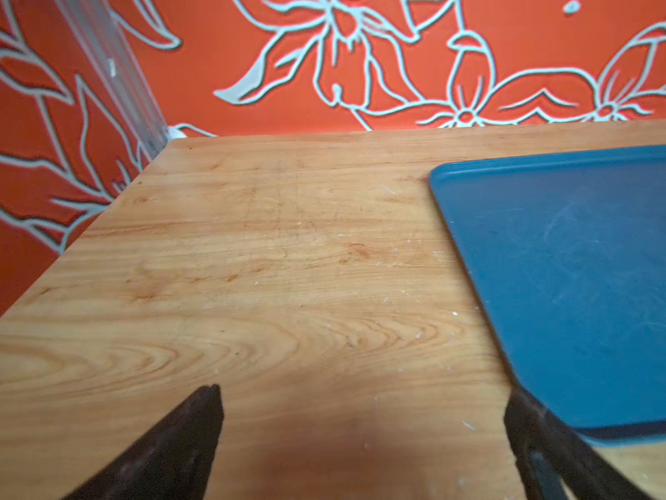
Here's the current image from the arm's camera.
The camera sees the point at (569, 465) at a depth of 60 mm.
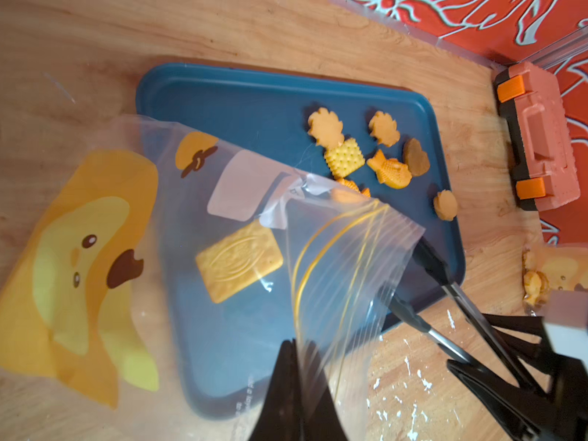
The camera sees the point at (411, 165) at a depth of 322 mm.
